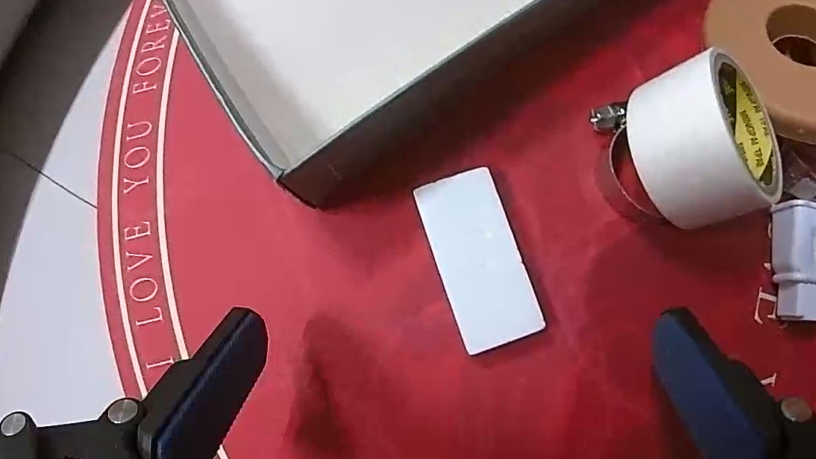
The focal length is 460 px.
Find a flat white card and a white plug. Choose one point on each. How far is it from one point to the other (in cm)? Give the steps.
Flat white card: at (478, 260), depth ≈ 12.7 cm
White plug: at (805, 262), depth ≈ 12.2 cm
Gap across the image ≈ 11.3 cm
Depth gap = 12.7 − 12.2 = 0.5 cm
Total distance = √(gap across the image² + depth gap²) = √(11.3² + 0.5²) = 11.3 cm
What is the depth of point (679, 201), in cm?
11.5
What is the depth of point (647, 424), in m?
0.122
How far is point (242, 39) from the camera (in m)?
0.151
